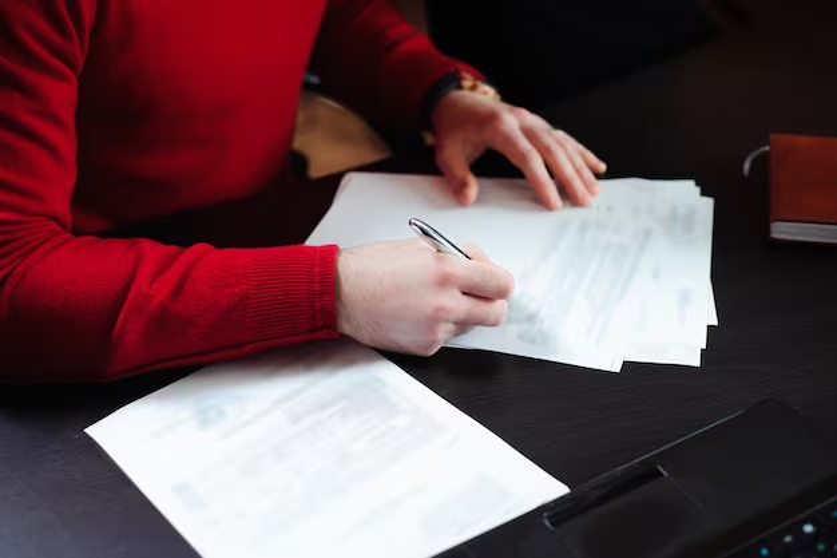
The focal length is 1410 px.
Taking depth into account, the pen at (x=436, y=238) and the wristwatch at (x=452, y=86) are 0.273 m apart.
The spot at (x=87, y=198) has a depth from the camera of 1.156 m.
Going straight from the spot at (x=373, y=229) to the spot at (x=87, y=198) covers 0.262 m.
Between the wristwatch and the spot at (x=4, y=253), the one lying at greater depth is the wristwatch.
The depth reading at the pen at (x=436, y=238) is 0.953 m.
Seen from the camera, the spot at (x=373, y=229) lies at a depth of 1.052 m.
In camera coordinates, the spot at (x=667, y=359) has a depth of 0.918 m.
